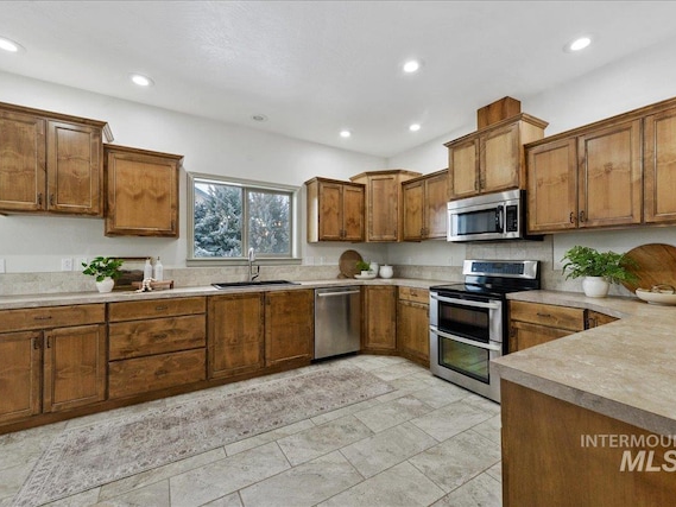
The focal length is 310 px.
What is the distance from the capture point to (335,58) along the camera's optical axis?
2.58 metres

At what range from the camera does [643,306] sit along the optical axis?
2020mm

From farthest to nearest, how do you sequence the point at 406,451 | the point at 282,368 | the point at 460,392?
the point at 282,368, the point at 460,392, the point at 406,451

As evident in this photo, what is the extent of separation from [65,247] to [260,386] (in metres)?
2.28

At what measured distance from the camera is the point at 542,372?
0.87 meters

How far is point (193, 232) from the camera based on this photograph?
143 inches

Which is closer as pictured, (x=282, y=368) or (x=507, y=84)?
(x=507, y=84)

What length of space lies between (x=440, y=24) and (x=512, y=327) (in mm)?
2444

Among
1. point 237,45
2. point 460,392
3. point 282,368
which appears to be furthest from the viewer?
point 282,368

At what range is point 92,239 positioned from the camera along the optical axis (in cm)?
310

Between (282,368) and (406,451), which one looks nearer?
(406,451)

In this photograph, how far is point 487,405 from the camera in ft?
8.63

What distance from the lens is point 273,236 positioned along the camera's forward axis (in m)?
4.25

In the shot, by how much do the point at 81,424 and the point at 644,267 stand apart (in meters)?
4.60

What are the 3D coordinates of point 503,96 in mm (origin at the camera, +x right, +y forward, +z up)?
(1717, 3134, 1623)

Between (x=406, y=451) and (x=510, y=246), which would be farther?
(x=510, y=246)

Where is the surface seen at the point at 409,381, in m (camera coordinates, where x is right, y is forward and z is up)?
(0.74, 3.15, -1.33)

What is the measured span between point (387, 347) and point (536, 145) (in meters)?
2.77

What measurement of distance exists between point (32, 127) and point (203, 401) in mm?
2733

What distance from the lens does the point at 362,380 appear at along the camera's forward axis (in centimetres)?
317

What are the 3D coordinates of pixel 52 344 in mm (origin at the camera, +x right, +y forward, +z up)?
(-2214, 2465, -714)

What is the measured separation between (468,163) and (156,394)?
3.83m

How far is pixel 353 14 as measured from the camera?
6.90ft
